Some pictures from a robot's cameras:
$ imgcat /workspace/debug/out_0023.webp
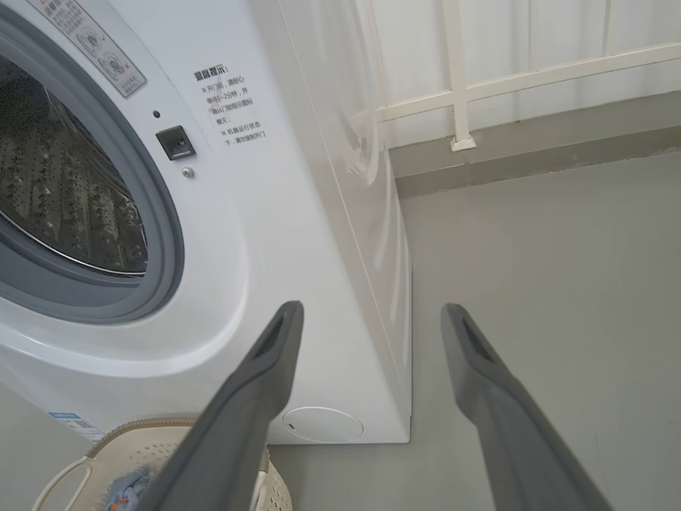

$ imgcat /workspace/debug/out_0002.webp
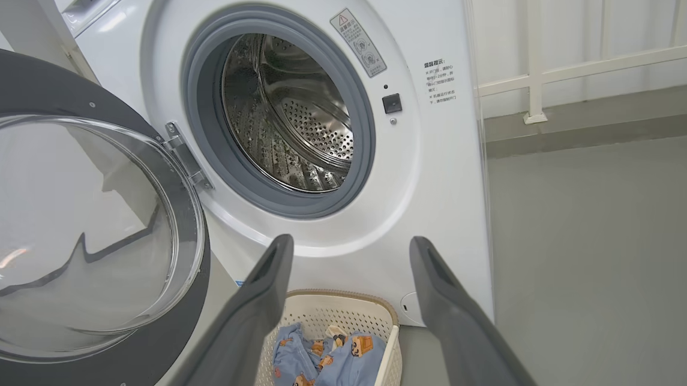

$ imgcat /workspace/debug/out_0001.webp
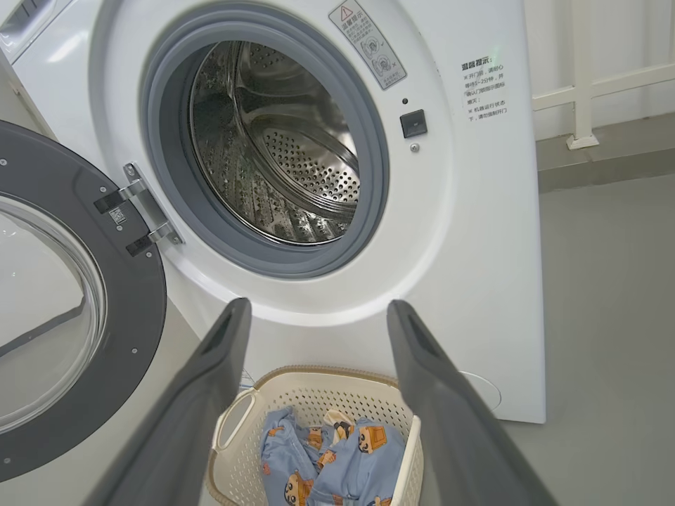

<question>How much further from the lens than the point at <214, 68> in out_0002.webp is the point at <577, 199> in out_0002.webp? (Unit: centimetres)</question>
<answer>~28.2 cm</answer>
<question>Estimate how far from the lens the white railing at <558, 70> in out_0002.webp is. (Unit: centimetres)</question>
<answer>~95.0 cm</answer>
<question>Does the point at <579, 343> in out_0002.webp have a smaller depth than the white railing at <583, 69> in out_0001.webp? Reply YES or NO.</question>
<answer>YES</answer>
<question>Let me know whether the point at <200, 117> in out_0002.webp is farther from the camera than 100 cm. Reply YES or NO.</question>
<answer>NO</answer>
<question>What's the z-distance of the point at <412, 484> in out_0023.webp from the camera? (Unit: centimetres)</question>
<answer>~43.1 cm</answer>
